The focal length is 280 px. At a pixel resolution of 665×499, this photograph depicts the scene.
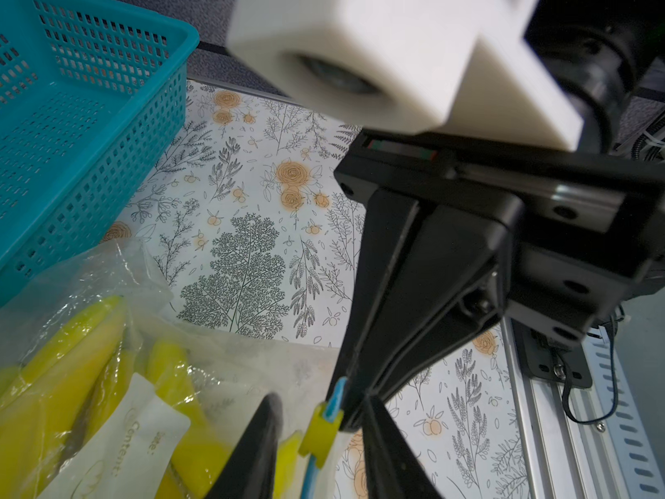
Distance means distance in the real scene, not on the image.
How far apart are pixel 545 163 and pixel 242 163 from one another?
1.154 feet

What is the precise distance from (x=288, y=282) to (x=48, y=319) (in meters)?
0.19

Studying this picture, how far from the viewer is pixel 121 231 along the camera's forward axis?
290 millimetres

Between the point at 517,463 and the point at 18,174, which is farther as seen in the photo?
the point at 18,174

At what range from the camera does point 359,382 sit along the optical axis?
0.314 feet

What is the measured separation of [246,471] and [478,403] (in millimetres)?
284

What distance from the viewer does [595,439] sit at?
28.5 centimetres

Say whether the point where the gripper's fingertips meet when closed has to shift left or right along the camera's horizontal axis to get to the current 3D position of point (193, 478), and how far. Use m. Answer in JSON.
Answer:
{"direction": "left", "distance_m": 0.082}

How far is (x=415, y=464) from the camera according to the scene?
67 millimetres

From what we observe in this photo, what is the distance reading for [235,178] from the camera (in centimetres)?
35.3

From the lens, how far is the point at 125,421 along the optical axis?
163 mm

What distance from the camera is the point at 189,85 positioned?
16.74 inches

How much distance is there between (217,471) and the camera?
17.2cm

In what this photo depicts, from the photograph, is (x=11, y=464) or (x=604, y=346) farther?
(x=604, y=346)

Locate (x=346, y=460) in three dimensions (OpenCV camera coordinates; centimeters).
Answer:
(1.1, 16.4, 23.5)

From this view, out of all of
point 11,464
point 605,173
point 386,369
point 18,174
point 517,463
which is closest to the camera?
point 605,173

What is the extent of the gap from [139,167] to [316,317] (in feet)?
0.82

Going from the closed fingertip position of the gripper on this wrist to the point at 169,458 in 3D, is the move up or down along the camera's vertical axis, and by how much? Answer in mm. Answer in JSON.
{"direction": "down", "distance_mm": 66}

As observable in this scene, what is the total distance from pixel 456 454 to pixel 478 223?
255mm

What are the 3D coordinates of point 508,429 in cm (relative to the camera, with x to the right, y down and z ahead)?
(16.4, 15.8, 27.4)

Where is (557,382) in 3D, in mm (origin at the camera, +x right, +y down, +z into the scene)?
(229, 127, 301)

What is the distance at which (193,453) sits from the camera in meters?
0.18

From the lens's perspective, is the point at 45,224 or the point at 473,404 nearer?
the point at 45,224

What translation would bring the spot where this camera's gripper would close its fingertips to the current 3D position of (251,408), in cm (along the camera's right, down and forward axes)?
(-6.2, 7.2, 13.2)

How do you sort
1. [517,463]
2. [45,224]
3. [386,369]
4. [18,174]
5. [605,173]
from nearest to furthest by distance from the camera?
[605,173], [386,369], [45,224], [517,463], [18,174]

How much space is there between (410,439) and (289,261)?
195mm

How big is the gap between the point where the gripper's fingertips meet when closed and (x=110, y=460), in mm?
148
